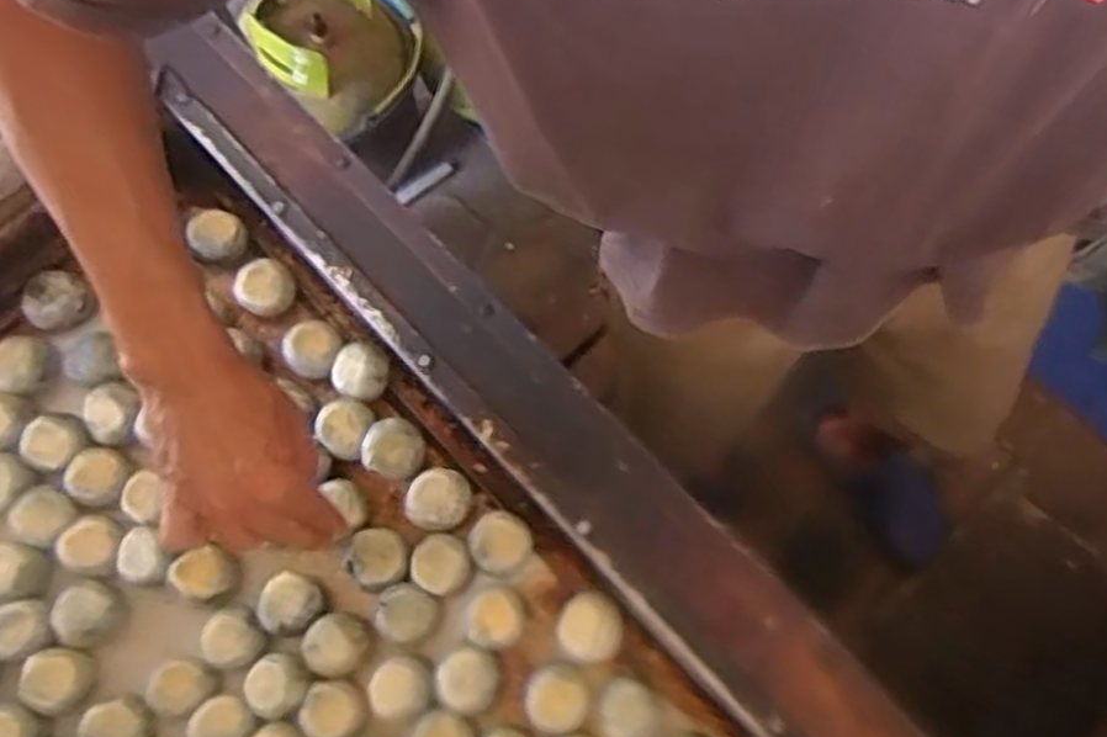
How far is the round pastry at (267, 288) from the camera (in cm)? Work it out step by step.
Edges: (230, 289), (296, 289)
True size ≈ 4.8 cm
Size in the image = 296 - 230 = 66 px
Focal length ≈ 910 px
Distance from the camera = focal length * true size / size in the image = 910 * 4.8 / 66 = 66.2 cm
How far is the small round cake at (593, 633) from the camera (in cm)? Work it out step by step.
Edges: (589, 592), (589, 665)
True size ≈ 4.5 cm
Size in the image = 665 - 592 = 73 px
Distance from the camera = focal length * true size / size in the image = 910 * 4.5 / 73 = 56.1 cm
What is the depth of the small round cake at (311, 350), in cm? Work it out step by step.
Edges: (323, 321), (295, 376)
True size ≈ 4.3 cm
Size in the image = sqrt((323 - 295)^2 + (376 - 321)^2) = 62 px
Distance from the camera = focal length * true size / size in the image = 910 * 4.3 / 62 = 63.1 cm
